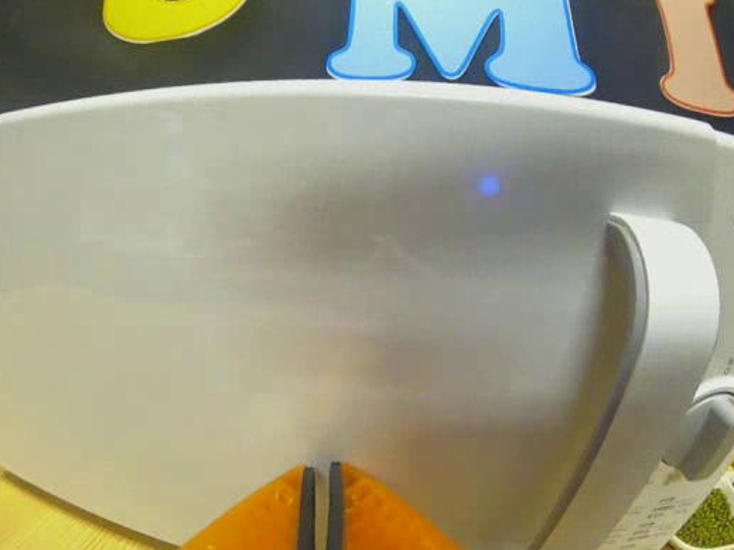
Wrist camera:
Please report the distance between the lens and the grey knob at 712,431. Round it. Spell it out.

twelve centimetres

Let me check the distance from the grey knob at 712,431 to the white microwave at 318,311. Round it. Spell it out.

fourteen centimetres

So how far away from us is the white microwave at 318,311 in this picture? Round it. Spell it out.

twelve centimetres

